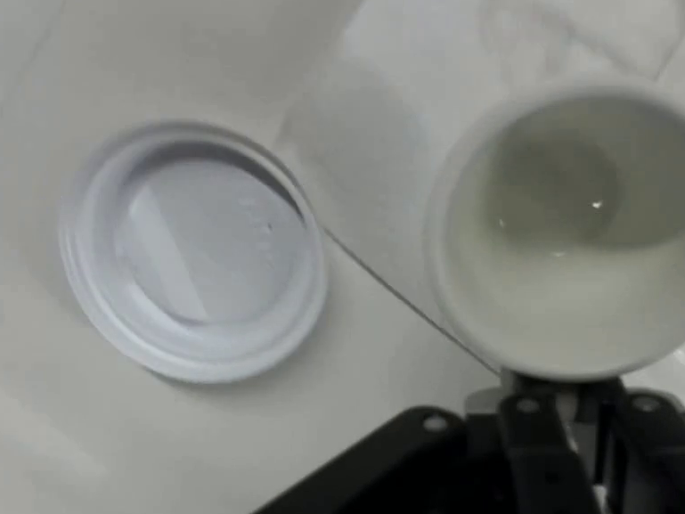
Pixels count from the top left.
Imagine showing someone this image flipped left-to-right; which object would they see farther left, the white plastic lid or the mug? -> The mug
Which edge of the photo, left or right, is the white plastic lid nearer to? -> Left
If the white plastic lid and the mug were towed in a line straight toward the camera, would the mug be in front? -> Yes
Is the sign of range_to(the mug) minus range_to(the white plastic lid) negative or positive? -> Negative
